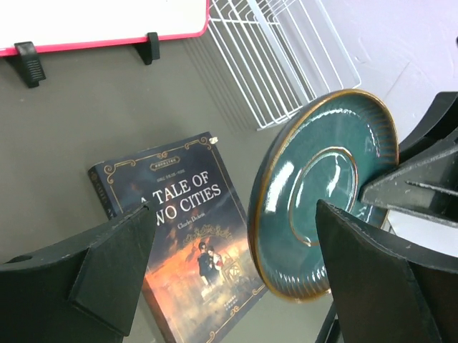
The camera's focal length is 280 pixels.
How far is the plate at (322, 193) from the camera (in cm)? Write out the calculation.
True span ≈ 13.3 cm
Edge pixels: (257, 272), (385, 105)
Span in the image = √((385 - 257)² + (272 - 105)²) = 210 px
Depth = focal length × true span / span in the image = 280 × 13.3 / 210 = 17.7 cm
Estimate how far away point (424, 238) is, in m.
0.729
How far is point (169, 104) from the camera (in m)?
0.361
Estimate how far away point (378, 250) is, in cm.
8.2
